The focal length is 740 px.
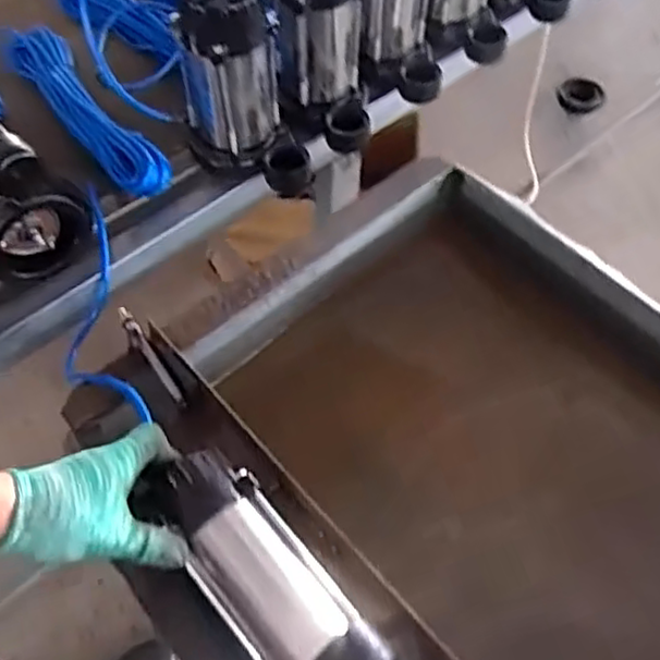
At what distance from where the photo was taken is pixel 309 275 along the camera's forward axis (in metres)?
0.867

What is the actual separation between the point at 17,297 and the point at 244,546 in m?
0.398

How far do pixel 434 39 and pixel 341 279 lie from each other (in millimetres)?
386

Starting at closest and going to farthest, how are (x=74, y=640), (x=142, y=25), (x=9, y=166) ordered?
(x=9, y=166), (x=142, y=25), (x=74, y=640)

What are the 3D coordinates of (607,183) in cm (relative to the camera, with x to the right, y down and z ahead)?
(73.8, -39.5, 196.2)

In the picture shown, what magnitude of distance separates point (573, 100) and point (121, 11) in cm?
149.5

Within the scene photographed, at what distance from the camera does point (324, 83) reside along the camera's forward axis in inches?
37.85

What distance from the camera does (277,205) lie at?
1.603m

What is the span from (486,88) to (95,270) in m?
1.194

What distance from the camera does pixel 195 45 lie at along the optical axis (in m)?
0.775

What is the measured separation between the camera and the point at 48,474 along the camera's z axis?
52.1 centimetres

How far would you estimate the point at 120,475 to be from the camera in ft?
1.827

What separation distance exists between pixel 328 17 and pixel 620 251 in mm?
1343

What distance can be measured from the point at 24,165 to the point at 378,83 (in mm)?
481

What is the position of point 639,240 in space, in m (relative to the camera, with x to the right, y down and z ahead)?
(0.814, -0.242, 1.953)

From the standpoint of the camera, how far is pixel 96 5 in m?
1.083

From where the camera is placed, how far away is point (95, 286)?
2.741 ft

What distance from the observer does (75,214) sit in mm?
811

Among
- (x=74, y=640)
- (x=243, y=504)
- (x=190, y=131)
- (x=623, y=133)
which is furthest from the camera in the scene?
(x=623, y=133)

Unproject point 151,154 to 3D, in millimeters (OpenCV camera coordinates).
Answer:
(-218, -216, 879)

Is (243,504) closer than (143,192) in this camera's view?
Yes

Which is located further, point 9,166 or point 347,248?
point 347,248
